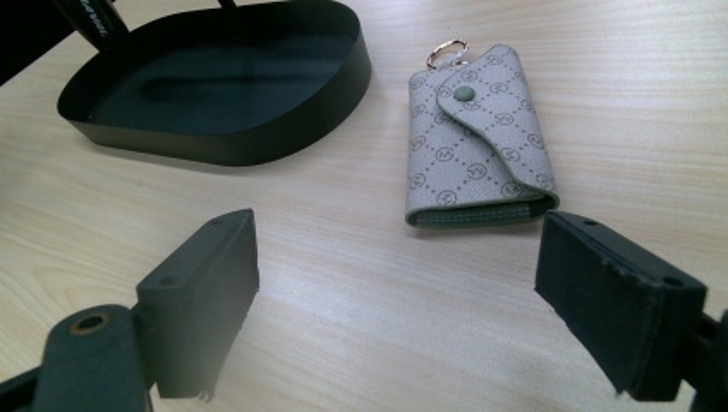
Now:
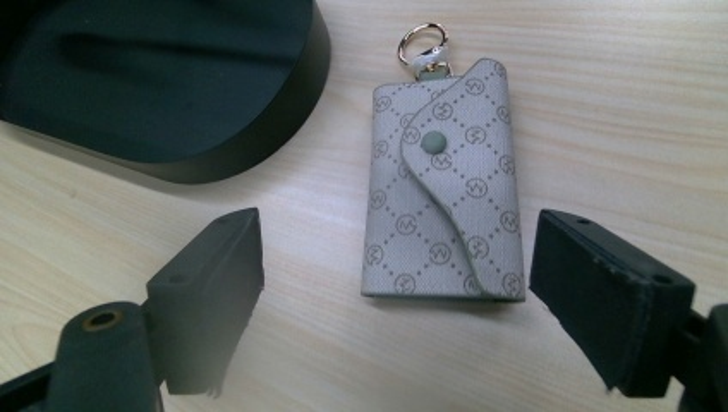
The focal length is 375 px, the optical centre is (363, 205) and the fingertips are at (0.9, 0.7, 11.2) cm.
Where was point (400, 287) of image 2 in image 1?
[443, 201]
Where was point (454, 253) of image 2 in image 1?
[489, 168]
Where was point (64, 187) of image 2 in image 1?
[132, 180]
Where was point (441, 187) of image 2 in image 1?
[474, 120]
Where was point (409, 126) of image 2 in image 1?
[442, 86]
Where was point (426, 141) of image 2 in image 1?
[458, 93]
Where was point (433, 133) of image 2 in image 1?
[463, 87]
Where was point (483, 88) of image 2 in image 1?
[501, 61]
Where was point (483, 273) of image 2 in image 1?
[518, 171]
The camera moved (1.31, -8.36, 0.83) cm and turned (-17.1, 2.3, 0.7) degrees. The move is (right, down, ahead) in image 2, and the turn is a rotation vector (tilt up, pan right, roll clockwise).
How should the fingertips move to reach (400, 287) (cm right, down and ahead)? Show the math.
Same point in image 1: (443, 201)
Lens distortion: small
Without the rotation = (443, 201) rotated by (17.1, -2.3, -0.7) degrees = (430, 85)
Parallax in y = 85 - 287 = -202 px
Pixels from centre = 85 - 205 = -120 px
Depth = (focal length * move down - pixels from centre * move ahead) / parallax = (375 * (-8.36) - (-120) * 0.83) / (-202) = (-3135 - (-99.6)) / (-202) = -3035.4 / (-202) = 15.0 cm
Right of the camera = (x - centre x) * depth / focal length = (400 - 363) * 15.0 / 375 = 1.5 cm
Down from the camera = (y - centre y) * depth / focal length = (287 - 205) * 15.0 / 375 = 3.3 cm
Offset = (right, down, depth) - fingertips = (1.5, 3.3, 15.0) - (0.9, 0.7, 11.2) = (0.6, 2.6, 3.8) cm
Would the fingertips close on that exact spot? no
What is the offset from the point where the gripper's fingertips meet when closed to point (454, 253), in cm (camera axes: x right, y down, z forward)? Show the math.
Same point in image 1: (489, 168)
Lens distortion: small
Without the rotation = (489, 168) rotated by (17.1, -2.3, -0.7) degrees = (480, 48)
Parallax in y = 48 - 253 = -205 px
Pixels from centre = 48 - 205 = -157 px
Depth = (focal length * move down - pixels from centre * move ahead) / parallax = (375 * (-8.36) - (-157) * 0.83) / (-205) = (-3135 - (-130.31)) / (-205) = -3004.69 / (-205) = 14.7 cm
Right of the camera = (x - centre x) * depth / focal length = (454 - 363) * 14.7 / 375 = 3.6 cm
Down from the camera = (y - centre y) * depth / focal length = (253 - 205) * 14.7 / 375 = 1.9 cm
Offset = (right, down, depth) - fingertips = (3.6, 1.9, 14.7) - (0.9, 0.7, 11.2) = (2.7, 1.2, 3.5) cm
Would the fingertips close on that exact spot? no
